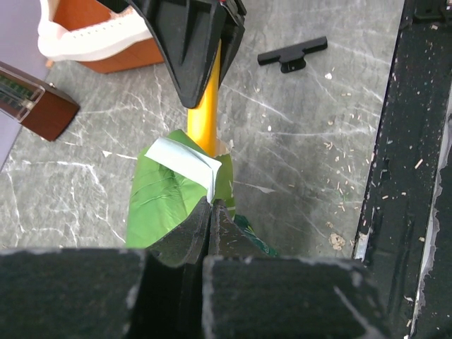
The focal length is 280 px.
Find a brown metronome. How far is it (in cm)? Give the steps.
Position in the image: (44, 109)
Opposite edges: (18, 122), (41, 81)
Size in pixels = √((41 − 18)² + (122 − 81)²) = 47 px
Real size ≈ 8.7 cm
Depth = focal length × real size ÷ size in pixels = 280 × 8.7 ÷ 47 = 51.8 cm
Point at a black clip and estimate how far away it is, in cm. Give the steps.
Position in the image: (291, 56)
Opposite edges: (291, 46), (297, 69)
Size in pixels = √((297 − 291)² + (69 − 46)²) = 24 px
Real size ≈ 3.5 cm
Depth = focal length × real size ÷ size in pixels = 280 × 3.5 ÷ 24 = 40.8 cm
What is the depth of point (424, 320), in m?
0.26
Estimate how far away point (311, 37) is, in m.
0.41
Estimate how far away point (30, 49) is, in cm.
64.2
